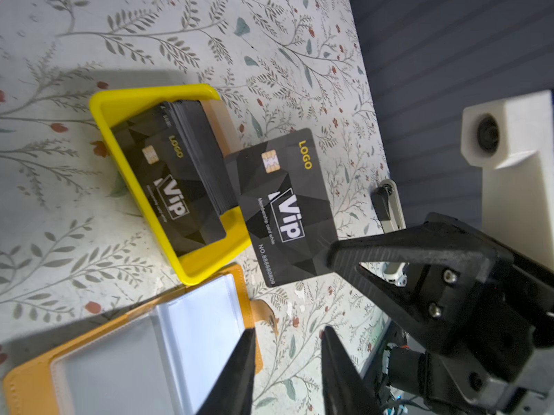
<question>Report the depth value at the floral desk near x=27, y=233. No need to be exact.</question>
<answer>Approx. 148mm</answer>
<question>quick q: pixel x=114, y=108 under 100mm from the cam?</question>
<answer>No</answer>
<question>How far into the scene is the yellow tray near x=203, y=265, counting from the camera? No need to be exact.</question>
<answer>Approx. 186mm</answer>
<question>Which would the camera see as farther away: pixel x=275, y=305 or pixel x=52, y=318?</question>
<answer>Pixel x=275, y=305</answer>
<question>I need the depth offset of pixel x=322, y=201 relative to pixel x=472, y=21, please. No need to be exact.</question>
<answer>Approx. -309mm</answer>
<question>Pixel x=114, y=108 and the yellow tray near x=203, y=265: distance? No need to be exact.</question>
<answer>Approx. 118mm</answer>
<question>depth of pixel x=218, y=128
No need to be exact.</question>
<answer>Approx. 198mm</answer>
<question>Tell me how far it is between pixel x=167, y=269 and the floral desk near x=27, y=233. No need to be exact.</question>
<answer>Approx. 85mm</answer>
